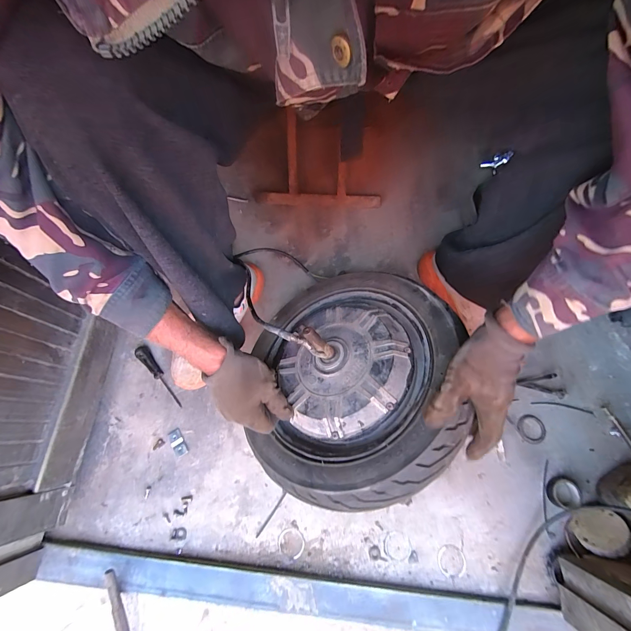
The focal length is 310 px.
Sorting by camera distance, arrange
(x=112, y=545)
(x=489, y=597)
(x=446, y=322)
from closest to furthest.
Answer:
1. (x=446, y=322)
2. (x=489, y=597)
3. (x=112, y=545)

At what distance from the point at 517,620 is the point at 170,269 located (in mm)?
677

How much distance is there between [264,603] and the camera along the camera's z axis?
464 mm

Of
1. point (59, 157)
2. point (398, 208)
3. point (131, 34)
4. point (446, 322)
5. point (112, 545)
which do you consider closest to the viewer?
point (131, 34)

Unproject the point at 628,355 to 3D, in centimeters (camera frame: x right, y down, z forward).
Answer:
(59.9, 7.6, 58.6)

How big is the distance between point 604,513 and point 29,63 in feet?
2.69

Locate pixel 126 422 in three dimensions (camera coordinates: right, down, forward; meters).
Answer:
(-0.364, 0.205, 0.588)

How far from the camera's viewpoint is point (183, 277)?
0.33 meters

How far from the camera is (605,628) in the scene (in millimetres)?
373

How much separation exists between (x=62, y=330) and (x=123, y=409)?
0.19 metres

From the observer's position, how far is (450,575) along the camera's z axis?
0.48 meters

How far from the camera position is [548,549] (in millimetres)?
487

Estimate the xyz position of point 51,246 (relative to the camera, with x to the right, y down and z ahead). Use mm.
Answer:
(-238, -63, 276)

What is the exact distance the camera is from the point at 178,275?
0.33 metres

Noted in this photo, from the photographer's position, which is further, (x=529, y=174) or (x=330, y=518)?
(x=330, y=518)

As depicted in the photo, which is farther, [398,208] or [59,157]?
[398,208]

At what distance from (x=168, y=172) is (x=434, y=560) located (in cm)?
64.4

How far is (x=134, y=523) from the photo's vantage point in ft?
1.72

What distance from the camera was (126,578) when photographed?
0.48 m

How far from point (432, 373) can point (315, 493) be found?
0.679 ft

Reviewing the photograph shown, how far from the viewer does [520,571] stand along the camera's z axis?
0.47m

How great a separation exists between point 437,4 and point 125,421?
2.344ft
